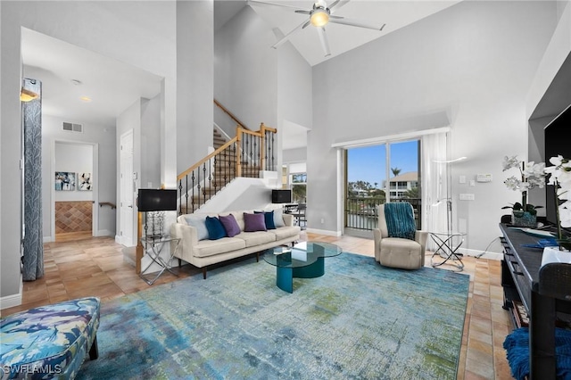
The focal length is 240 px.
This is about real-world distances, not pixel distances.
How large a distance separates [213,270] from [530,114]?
488cm

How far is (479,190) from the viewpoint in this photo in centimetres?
438

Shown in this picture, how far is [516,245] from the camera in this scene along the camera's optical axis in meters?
1.68

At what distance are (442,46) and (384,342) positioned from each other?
5.51 meters

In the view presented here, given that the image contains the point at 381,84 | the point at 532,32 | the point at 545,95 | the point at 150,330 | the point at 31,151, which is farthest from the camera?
the point at 381,84

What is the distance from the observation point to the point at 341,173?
6391mm

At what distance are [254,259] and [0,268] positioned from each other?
3.02 meters

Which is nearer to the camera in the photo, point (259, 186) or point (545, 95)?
point (545, 95)

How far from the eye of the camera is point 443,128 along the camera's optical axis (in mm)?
4594

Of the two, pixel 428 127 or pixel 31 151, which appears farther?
pixel 428 127

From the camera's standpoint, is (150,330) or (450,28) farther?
(450,28)

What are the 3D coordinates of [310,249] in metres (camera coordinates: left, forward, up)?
(-0.38, 3.58, -0.89)

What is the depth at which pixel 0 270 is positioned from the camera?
248 cm

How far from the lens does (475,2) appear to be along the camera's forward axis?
14.4 ft

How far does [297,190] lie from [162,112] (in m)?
7.03

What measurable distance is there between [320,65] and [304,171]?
4.44 meters

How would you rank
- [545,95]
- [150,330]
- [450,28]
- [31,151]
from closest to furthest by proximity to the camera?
[150,330] → [545,95] → [31,151] → [450,28]

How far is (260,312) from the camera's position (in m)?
2.38

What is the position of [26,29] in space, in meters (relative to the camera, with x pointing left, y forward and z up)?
(2.87, 2.64, 1.77)

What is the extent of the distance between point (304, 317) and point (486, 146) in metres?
4.47

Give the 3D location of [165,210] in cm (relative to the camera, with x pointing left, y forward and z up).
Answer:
(181, 359, -32)

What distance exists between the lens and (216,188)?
5.13m

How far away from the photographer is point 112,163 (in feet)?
21.2
